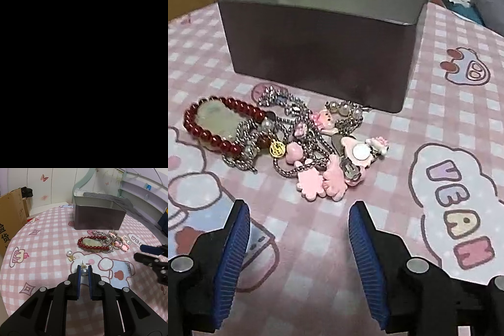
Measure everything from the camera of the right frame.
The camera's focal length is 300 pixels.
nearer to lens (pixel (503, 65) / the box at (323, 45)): The box at (323, 45)
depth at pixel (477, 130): 19.6 cm
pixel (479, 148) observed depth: 18.6 cm
